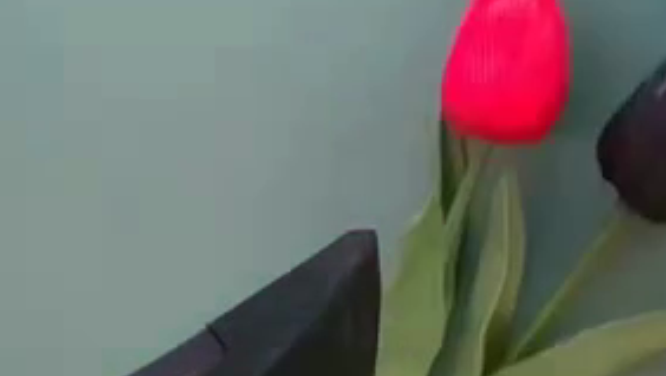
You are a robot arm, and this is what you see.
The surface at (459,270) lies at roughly 21.9 centimetres from the camera.
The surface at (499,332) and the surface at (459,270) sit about 2.0 centimetres from each other.
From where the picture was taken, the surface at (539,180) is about 20.7 centimetres away.
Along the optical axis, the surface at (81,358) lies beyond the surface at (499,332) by 6.5 centimetres.
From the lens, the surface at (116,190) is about 26.8 centimetres away.
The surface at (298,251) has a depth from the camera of 24.1 centimetres.
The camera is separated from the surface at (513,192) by 20.9 centimetres.
